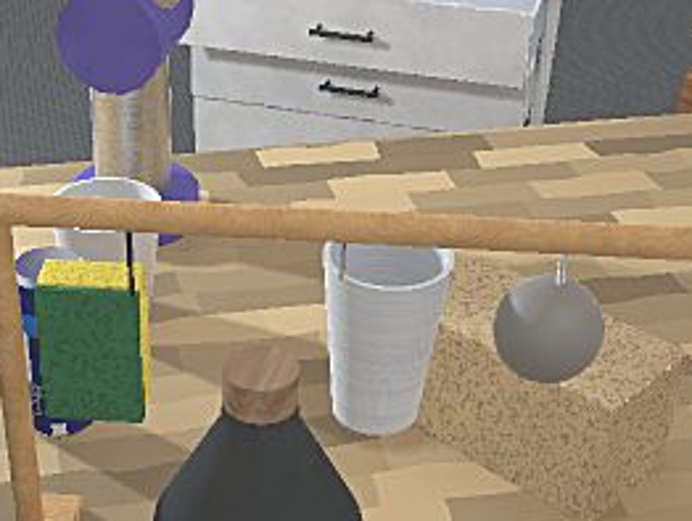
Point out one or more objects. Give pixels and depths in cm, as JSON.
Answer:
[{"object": "sponge", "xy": [93, 339], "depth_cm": 71.6}]

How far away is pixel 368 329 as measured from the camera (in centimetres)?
70.2

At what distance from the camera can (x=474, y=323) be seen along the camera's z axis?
92.5 centimetres

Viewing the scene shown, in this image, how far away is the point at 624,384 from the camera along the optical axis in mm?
874

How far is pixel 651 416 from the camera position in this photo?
2.968ft

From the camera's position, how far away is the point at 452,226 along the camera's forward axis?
0.669 m

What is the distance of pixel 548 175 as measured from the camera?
4.366ft
